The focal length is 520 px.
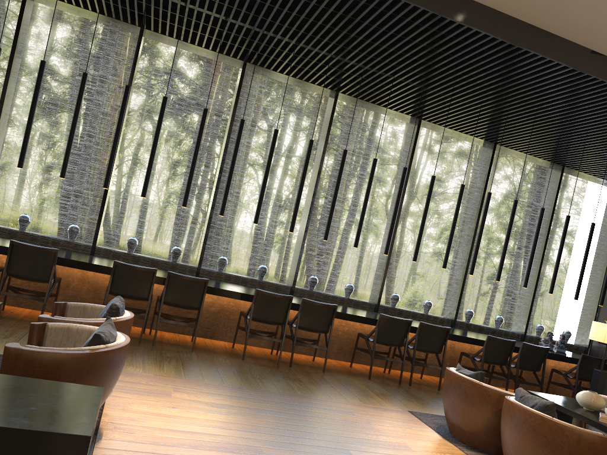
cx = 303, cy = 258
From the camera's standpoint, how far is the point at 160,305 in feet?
19.5

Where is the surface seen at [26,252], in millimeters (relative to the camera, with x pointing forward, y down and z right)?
(5366, -66, -2828)

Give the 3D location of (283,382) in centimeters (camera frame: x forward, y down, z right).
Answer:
(540, 128, -20)

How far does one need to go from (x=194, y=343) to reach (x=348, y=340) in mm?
2347

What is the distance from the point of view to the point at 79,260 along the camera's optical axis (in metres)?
5.93

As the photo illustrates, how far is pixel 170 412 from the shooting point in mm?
3805

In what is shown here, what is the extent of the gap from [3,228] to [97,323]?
4.52m

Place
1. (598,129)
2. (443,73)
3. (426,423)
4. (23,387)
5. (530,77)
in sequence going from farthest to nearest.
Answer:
(598,129) → (443,73) → (530,77) → (426,423) → (23,387)

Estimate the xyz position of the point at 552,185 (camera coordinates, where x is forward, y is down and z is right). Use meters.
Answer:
(9.58, -1.33, 4.54)

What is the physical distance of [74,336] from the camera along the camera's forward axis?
333 cm

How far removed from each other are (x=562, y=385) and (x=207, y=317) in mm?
5299

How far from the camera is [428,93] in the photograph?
741cm

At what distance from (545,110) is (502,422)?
15.9ft

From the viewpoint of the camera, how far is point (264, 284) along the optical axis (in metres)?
8.19

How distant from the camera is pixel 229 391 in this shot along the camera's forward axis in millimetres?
4663

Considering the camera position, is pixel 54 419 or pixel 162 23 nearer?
pixel 54 419

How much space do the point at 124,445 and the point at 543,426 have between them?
2.81 meters

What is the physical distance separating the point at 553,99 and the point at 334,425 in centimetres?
511

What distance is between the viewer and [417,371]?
7634 mm

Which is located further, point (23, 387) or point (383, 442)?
point (383, 442)

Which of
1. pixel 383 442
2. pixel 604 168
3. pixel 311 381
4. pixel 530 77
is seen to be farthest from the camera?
pixel 604 168

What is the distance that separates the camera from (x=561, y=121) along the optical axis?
7399 mm
